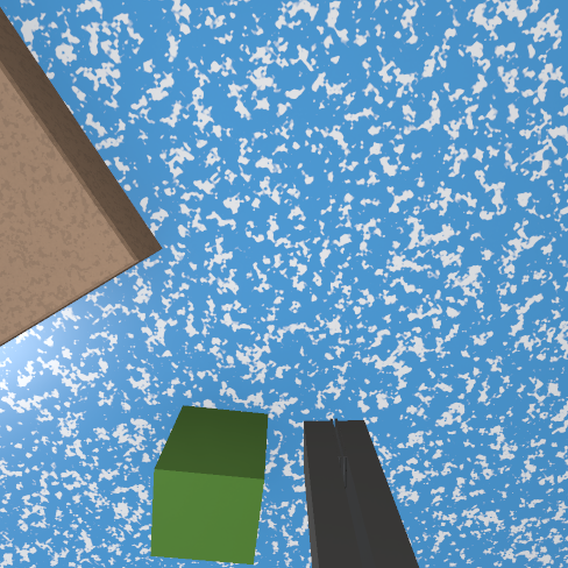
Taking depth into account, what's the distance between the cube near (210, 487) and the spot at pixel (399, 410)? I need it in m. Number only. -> 0.075
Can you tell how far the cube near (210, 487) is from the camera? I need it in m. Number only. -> 0.111
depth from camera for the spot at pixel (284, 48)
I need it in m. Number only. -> 0.110
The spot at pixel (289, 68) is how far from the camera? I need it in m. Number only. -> 0.112
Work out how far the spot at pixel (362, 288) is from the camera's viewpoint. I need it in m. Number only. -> 0.130
